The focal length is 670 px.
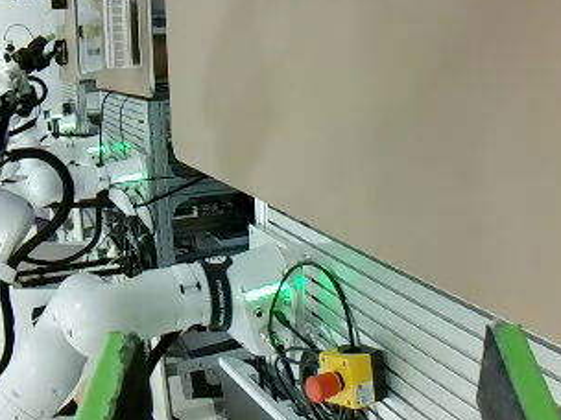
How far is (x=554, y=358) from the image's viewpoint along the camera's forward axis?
23.90 inches

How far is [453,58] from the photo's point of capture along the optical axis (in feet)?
1.590

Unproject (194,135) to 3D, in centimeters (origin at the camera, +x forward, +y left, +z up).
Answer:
(112.5, 14.6, 12.6)

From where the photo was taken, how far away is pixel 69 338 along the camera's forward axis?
95.3cm

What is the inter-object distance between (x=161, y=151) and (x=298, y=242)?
116.2 centimetres

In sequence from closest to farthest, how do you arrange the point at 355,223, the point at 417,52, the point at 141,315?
the point at 417,52
the point at 355,223
the point at 141,315

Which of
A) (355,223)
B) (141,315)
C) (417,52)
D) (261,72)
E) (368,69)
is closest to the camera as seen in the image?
(417,52)

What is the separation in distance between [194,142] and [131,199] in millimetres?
1132

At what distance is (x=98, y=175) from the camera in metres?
2.192

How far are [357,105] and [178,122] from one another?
64.9 cm

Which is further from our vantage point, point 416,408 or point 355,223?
point 416,408

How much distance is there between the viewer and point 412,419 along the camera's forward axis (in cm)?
85.2

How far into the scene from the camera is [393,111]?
56.8 centimetres

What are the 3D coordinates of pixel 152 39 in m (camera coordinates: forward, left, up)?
(1.999, 0.398, 0.524)

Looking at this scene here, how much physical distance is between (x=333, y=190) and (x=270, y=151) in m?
0.163

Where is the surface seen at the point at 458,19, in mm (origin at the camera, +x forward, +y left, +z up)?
(473, -133, 141)

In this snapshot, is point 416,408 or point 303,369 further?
point 303,369

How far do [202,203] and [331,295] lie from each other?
64.85 inches

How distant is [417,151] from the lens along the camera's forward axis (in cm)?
54.6

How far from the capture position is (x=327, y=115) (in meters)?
0.682

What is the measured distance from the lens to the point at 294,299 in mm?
1107

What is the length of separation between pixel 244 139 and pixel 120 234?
1859 mm

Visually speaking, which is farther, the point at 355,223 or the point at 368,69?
the point at 355,223
